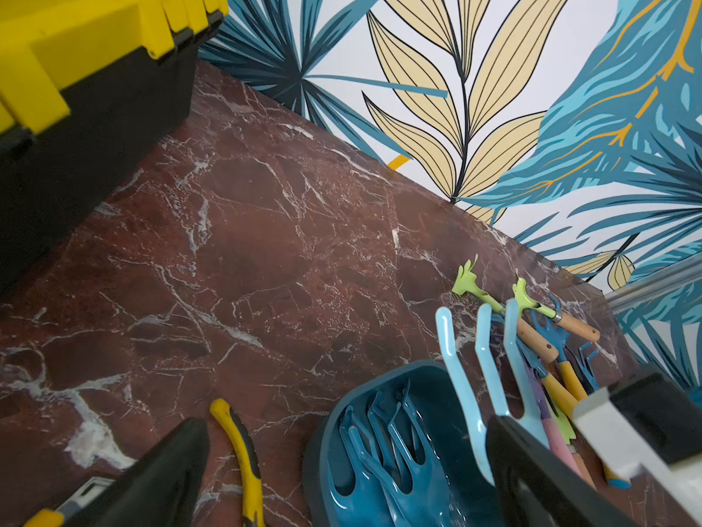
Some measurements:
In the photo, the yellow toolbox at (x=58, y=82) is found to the left of the gripper.
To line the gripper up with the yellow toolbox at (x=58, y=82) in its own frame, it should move 14.3 centimetres to the left and 9.6 centimetres up.
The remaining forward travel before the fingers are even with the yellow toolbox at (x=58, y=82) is 10.7 centimetres.
